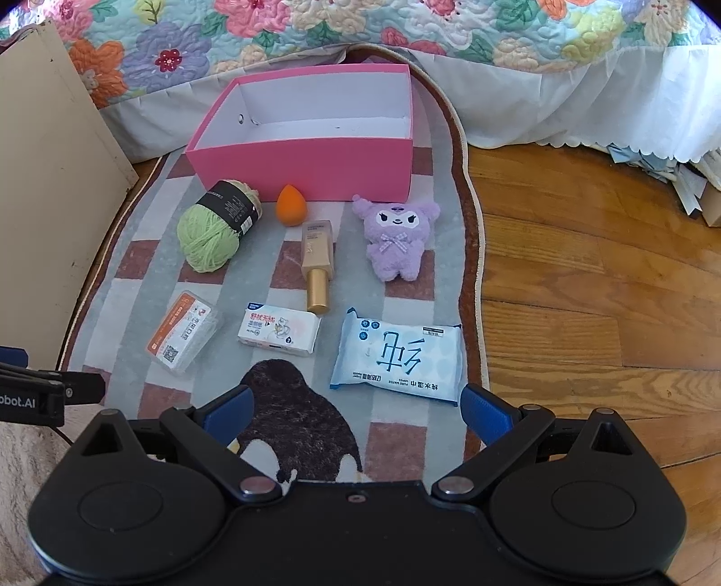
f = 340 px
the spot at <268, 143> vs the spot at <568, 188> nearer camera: The spot at <268, 143>
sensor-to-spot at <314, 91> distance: 0.44 meters
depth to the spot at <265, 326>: 0.33 meters
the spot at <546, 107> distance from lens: 0.37 meters
